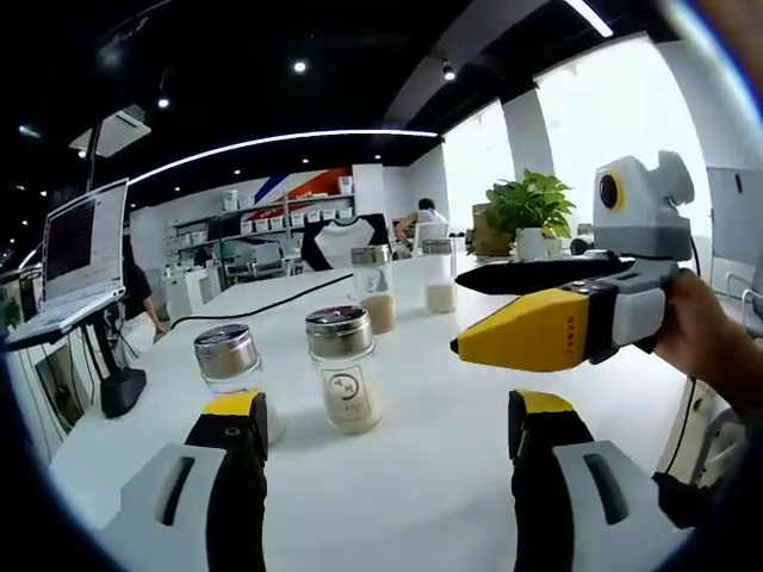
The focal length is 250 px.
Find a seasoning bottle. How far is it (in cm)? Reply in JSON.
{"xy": [340, 339], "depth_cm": 14.7}
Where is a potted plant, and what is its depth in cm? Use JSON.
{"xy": [528, 209], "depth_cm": 79.2}
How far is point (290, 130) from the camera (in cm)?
337.2
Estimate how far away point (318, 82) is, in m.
2.249
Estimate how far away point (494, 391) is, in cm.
19.3
